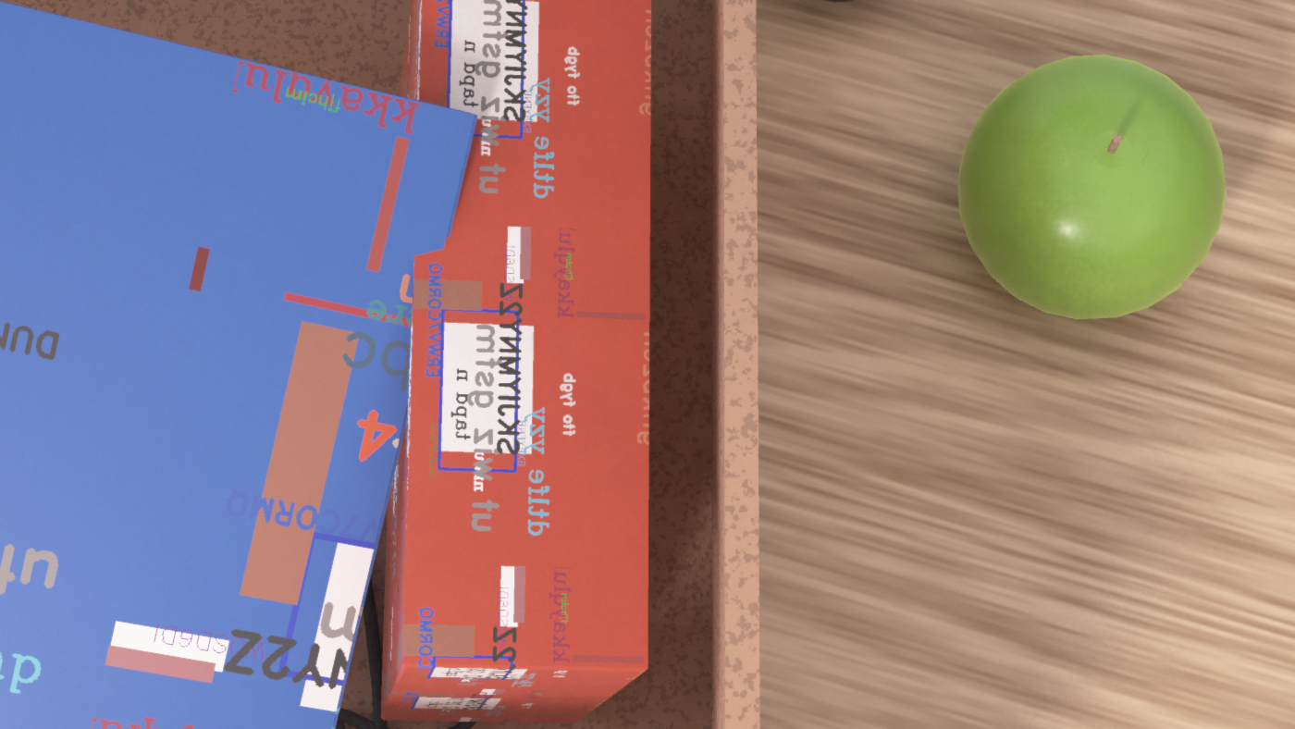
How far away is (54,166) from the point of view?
1.943 ft

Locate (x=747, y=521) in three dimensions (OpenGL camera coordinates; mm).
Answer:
(23, -35, -545)

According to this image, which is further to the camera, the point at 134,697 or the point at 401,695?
the point at 401,695

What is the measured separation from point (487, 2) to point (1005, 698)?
0.910 ft

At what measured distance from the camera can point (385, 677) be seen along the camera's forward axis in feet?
2.35

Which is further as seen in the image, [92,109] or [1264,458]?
[1264,458]

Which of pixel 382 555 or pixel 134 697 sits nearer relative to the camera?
pixel 134 697

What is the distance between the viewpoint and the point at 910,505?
2.520 feet

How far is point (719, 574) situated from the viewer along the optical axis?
0.62 meters

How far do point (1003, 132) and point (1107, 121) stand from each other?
3.2cm

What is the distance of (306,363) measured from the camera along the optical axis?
61.4cm

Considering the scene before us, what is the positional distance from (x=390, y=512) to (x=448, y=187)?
0.460 feet

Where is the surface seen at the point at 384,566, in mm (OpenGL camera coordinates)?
(-83, -64, -763)

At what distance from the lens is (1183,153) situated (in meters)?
0.72

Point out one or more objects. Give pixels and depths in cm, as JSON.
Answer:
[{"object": "box", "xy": [527, 373], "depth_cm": 61.4}]

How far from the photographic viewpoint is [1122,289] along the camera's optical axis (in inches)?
28.64

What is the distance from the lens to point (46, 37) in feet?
1.93

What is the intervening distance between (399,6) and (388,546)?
0.617ft
